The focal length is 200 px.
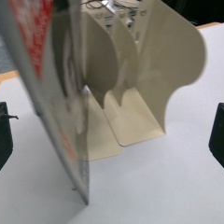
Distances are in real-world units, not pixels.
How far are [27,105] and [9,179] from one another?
14.1 cm

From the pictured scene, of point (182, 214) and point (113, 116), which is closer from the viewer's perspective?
point (182, 214)

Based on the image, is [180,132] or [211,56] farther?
[211,56]

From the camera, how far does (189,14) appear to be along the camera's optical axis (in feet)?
5.768

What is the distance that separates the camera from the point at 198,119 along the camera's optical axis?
1.265ft

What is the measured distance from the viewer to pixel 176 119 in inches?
14.94

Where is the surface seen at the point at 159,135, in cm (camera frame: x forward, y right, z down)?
(35.0, 7.9, 4.0)

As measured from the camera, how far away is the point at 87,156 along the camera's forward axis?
29.3cm

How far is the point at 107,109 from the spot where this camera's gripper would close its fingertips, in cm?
26.2

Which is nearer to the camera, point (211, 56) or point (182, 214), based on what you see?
point (182, 214)

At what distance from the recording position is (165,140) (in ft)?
1.137

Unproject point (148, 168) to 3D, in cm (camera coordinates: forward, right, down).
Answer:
(30.9, 5.5, 8.5)

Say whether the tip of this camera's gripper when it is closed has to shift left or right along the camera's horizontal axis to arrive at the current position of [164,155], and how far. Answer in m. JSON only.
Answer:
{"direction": "right", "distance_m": 0.081}

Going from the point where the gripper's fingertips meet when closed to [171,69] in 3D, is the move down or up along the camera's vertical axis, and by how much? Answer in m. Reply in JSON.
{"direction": "up", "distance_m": 0.065}

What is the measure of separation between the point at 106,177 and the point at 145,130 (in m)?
0.111

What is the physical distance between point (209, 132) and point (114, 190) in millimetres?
204

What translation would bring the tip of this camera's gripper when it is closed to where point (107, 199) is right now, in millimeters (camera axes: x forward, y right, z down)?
(161, -8, 116)

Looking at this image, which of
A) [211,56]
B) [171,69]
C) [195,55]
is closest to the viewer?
[195,55]

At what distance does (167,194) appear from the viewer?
28.8 cm

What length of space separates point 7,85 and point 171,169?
1.104 feet

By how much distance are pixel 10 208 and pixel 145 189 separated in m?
0.181

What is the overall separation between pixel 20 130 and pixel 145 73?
238 millimetres

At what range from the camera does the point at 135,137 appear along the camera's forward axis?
1.123 ft

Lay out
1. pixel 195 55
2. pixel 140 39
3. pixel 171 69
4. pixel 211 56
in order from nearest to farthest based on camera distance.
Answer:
pixel 195 55 → pixel 171 69 → pixel 140 39 → pixel 211 56

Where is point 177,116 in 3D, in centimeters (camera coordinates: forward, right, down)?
(38.5, 12.1, 0.8)

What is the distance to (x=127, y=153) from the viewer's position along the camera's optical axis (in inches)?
12.64

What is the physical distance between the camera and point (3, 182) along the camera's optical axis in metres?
0.269
